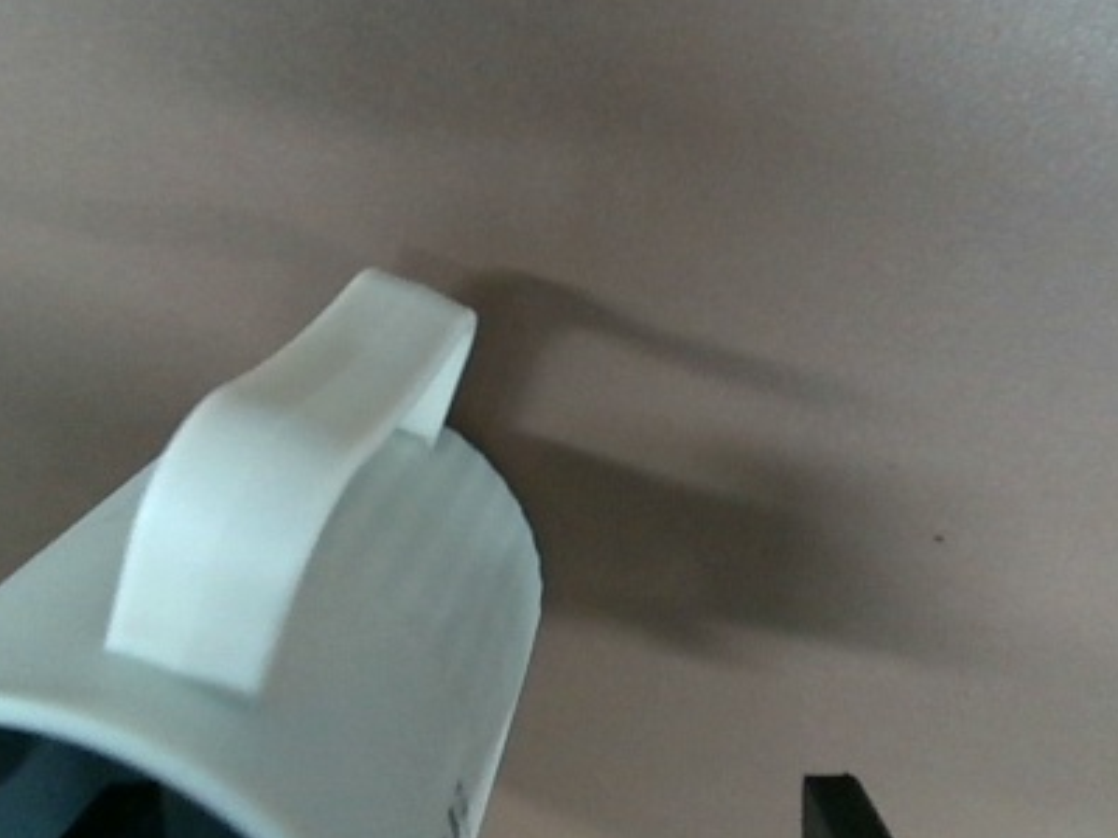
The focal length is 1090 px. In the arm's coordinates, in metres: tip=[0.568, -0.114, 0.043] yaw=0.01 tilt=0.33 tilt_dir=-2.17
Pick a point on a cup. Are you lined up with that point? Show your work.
Cup: at (329, 620)
Where the gripper would land: (487, 794)
Gap right in the picture ≈ -0.017 m
Gap up in the picture ≈ 0.038 m
Picture right, in the arm's axes = (cos(yaw), sin(yaw)) = (cos(0.01), sin(0.01)) = (1.000, 0.010)
Picture up, in the arm's axes = (-sin(yaw), cos(yaw)) = (-0.010, 1.000)
Move = gap right · picture right + gap up · picture up = -0.017 · (1.000, 0.010) + 0.038 · (-0.010, 1.000) = (-0.017, 0.038) m
New position = tip + move = (0.568, -0.114) + (-0.017, 0.038) = (0.551, -0.076) m
Distance to move = √((-0.017)² + 0.038²) = 0.042 m
Lined up (within 0.02 m)? 0.042 ≥ 0.02, so no
